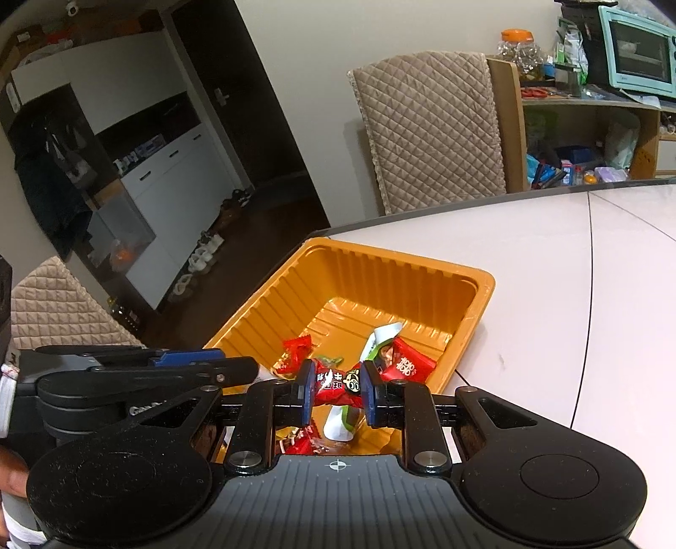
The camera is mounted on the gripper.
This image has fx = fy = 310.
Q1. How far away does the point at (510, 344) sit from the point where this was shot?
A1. 259 mm

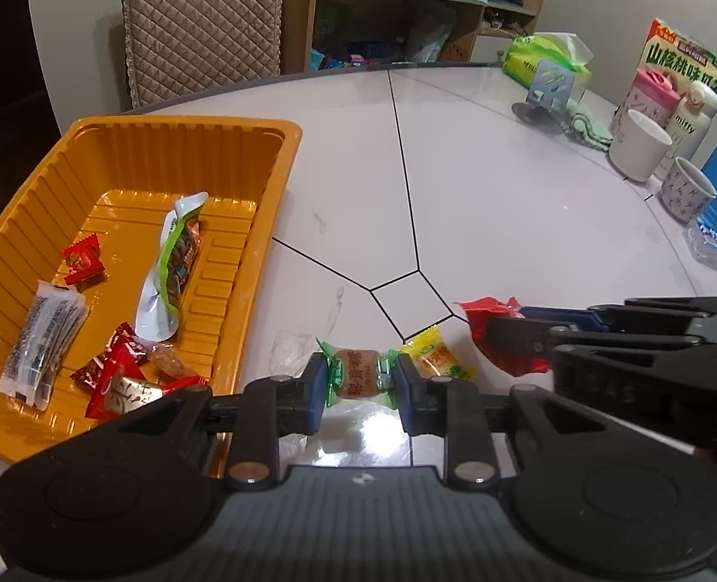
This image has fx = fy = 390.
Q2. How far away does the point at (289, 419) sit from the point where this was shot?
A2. 100 mm

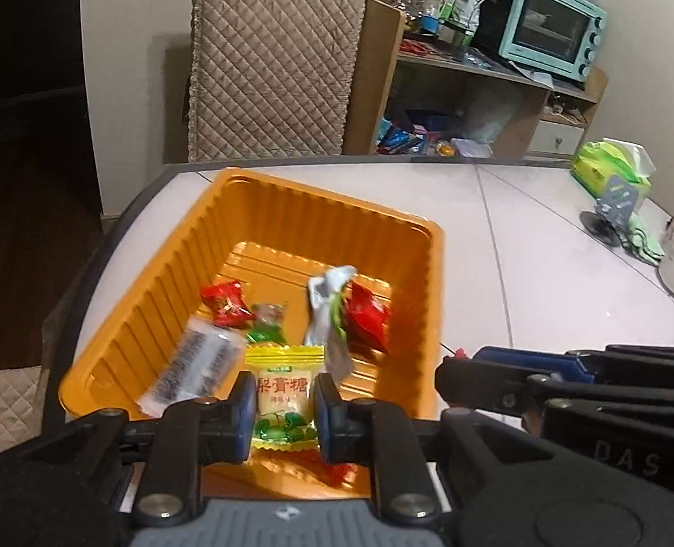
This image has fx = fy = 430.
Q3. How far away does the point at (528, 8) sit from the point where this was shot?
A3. 1043 mm

